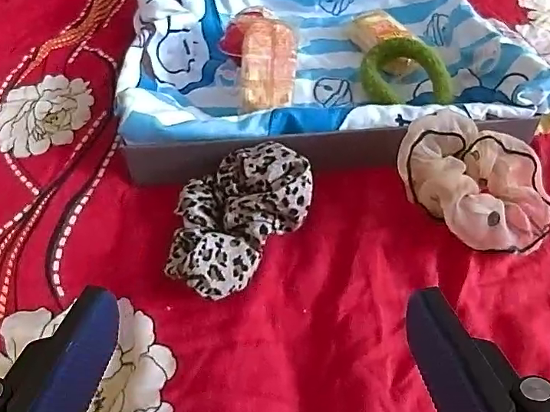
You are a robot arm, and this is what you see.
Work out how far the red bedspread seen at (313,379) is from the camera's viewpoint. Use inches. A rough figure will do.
Around 9in.
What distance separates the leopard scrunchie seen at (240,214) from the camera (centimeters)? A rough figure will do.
Around 27cm.
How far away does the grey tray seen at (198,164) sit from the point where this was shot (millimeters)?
Around 304mm.
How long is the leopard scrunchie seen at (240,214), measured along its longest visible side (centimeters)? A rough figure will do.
Around 10cm.
